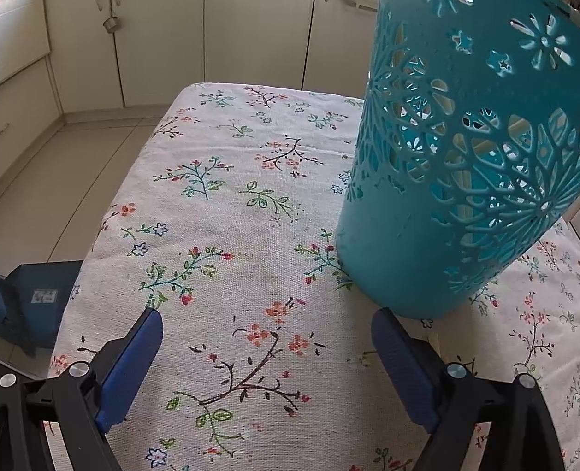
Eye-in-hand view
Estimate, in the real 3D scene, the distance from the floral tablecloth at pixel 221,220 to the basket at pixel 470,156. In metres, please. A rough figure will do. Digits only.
0.14

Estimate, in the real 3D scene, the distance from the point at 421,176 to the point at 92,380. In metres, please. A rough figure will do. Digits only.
0.12

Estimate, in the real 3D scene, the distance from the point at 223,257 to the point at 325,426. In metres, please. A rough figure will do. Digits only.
0.10

